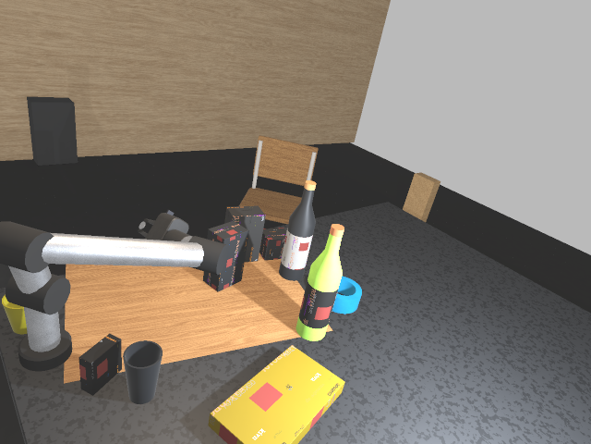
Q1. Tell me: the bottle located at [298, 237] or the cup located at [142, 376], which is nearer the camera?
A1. the cup

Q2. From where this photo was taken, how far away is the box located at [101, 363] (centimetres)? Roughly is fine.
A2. approx. 76 cm

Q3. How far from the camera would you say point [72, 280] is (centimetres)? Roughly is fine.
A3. approx. 104 cm

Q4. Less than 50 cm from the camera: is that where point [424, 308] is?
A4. no

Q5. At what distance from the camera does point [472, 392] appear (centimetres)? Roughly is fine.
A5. approx. 96 cm

